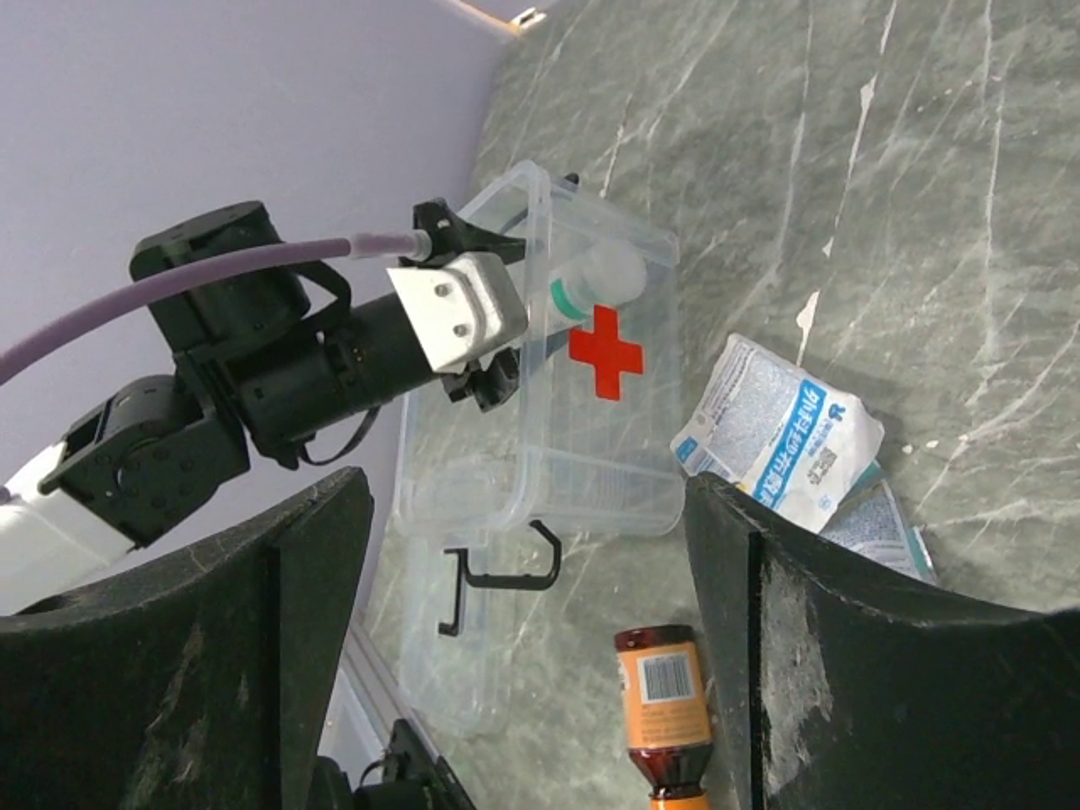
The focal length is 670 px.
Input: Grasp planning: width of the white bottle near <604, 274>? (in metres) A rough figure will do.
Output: 0.03 m
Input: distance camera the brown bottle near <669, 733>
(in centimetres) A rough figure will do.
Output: 33 cm
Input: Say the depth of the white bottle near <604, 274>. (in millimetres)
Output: 390 mm
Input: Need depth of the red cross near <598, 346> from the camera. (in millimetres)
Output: 377 mm
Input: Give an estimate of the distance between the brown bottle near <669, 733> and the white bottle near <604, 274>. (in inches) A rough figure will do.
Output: 10 in
